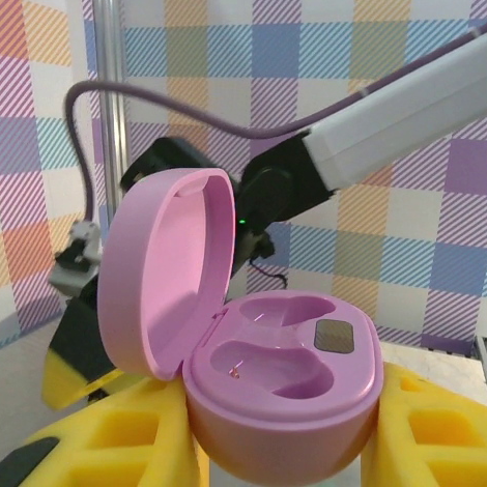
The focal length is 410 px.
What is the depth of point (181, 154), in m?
0.333
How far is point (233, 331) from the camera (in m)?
0.093
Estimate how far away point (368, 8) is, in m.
0.649
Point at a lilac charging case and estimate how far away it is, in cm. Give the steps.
Pixel: (283, 401)
Opposite edges: (116, 214), (356, 455)
Apparent size = √((356 - 116)² + (455 - 214)²) = 340 px
True size ≈ 6.5 cm
Distance from the camera = focal length × true size / apparent size = 410 × 6.5 / 340 = 7.8 cm
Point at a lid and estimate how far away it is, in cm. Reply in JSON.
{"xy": [140, 289], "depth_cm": 7.4}
